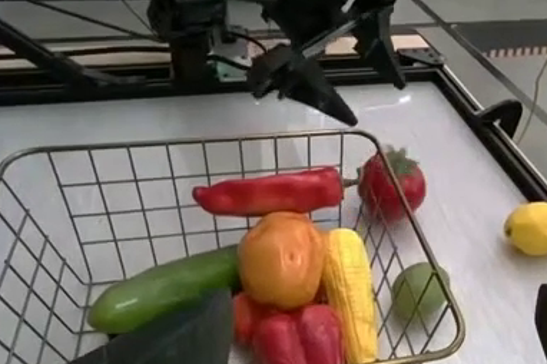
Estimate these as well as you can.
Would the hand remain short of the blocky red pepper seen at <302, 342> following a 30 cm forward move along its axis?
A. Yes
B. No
B

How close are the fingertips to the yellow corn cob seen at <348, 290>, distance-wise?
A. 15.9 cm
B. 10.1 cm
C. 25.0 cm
C

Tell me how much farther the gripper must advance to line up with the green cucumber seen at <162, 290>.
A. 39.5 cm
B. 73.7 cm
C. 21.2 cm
C

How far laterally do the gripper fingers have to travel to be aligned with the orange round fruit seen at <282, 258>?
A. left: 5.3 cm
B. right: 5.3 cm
A

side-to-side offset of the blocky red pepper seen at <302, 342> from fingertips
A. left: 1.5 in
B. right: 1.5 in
A

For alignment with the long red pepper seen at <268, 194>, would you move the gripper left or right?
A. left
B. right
A

